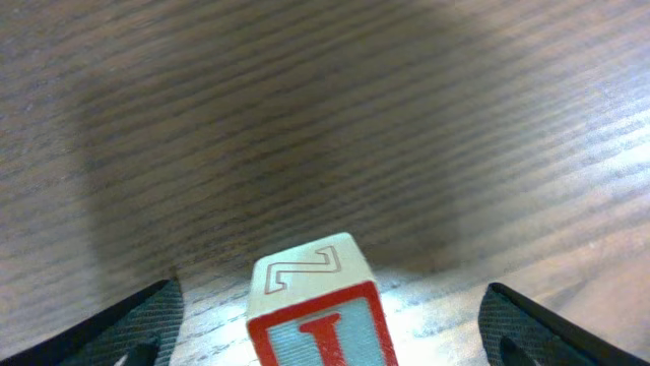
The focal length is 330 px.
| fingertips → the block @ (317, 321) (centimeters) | 3 |
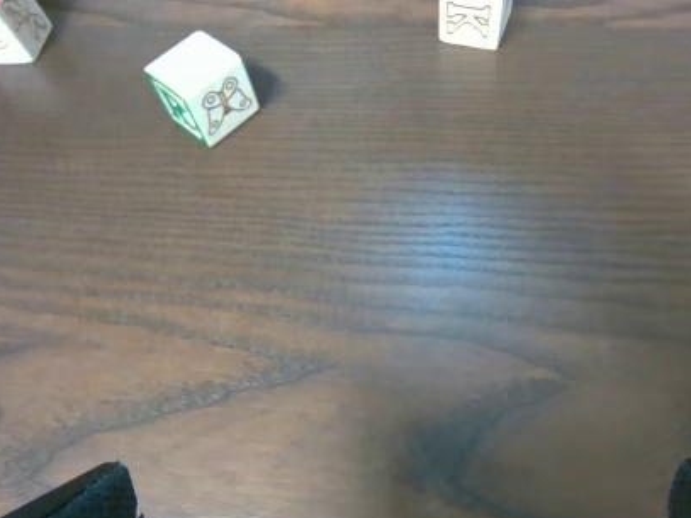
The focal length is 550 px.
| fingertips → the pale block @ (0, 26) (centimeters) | 30 |
